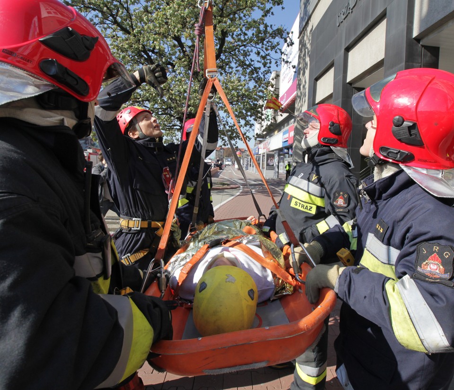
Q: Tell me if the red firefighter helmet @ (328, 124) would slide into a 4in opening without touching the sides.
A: No.
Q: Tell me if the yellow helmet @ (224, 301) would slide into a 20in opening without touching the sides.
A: Yes.
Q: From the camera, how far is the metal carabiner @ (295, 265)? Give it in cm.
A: 125.7
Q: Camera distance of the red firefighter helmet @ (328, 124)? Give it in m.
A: 1.905
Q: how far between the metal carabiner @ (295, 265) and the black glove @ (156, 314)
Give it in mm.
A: 613
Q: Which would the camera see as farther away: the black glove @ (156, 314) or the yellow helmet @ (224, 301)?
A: yellow helmet
